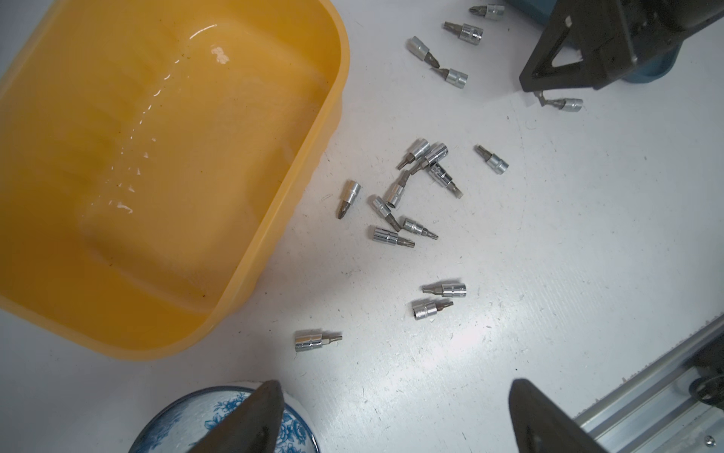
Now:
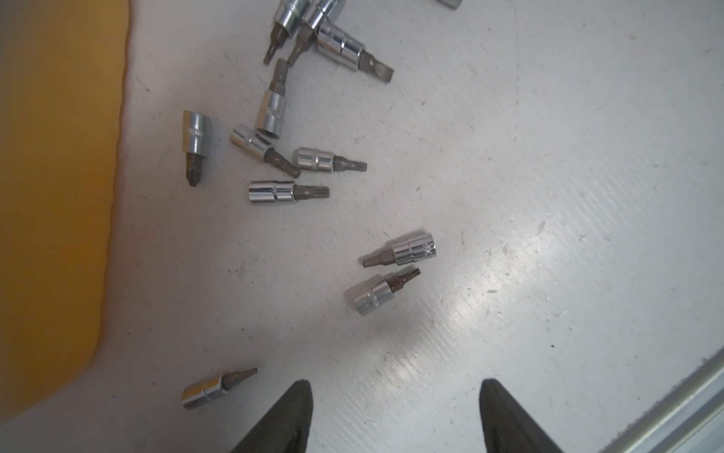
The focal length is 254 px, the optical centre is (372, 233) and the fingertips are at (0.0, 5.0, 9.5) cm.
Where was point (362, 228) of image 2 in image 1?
[425, 270]
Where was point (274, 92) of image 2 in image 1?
[400, 185]
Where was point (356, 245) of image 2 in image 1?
[419, 278]
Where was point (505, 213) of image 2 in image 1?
[503, 284]
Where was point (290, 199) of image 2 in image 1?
[394, 242]
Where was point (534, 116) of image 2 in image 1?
[527, 238]
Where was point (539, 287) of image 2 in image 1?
[514, 331]
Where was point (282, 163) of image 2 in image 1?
[394, 222]
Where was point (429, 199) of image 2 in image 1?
[465, 264]
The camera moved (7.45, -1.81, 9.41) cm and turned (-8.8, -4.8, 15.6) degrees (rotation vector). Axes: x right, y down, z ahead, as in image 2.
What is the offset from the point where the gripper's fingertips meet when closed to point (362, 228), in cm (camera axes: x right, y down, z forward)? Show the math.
Same point in image 1: (425, 270)
Lens distortion: small
Without the rotation = (425, 270) rotated by (8.8, 4.8, -15.6) degrees = (450, 213)
Parallax in x = 450 − 362 = 88 px
Pixels from centre = 450 − 372 = 78 px
Depth = (focal length × move right − pixels from centre × move ahead) ÷ parallax = (254 × 7.45 − 78 × 9.41) ÷ 88 = (1892.3 − 733.98) ÷ 88 = 1158.32 ÷ 88 = 13.2 cm
Right of the camera = (x − centre x) × depth ÷ focal length = (362 − 372) × 13.2 ÷ 254 = -0.5 cm
Down from the camera = (y − centre y) × depth ÷ focal length = (228 − 233) × 13.2 ÷ 254 = -0.3 cm
Offset = (right, down, depth) − fingertips = (-0.5, -0.3, 13.2) − (0.0, 5.0, 9.5) = (-0.5, -5.3, 3.7) cm
Between the fingers? no
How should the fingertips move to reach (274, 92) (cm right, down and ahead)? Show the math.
Same point in image 1: (400, 185)
Lens distortion: small
Without the rotation = (400, 185) rotated by (8.8, 4.8, -15.6) degrees = (403, 134)
Parallax in x = 403 − 274 = 129 px
Pixels from centre = 403 − 372 = 31 px
Depth = (focal length × move right − pixels from centre × move ahead) ÷ parallax = (254 × 7.45 − 31 × 9.41) ÷ 129 = (1892.3 − 291.71) ÷ 129 = 1600.59 ÷ 129 = 12.4 cm
Right of the camera ≈ -4.8 cm
Down from the camera ≈ -6.5 cm
Offset = (right, down, depth) − fingertips = (-4.8, -6.5, 12.4) − (0.0, 5.0, 9.5) = (-4.8, -11.5, 2.9) cm
Between the fingers? no
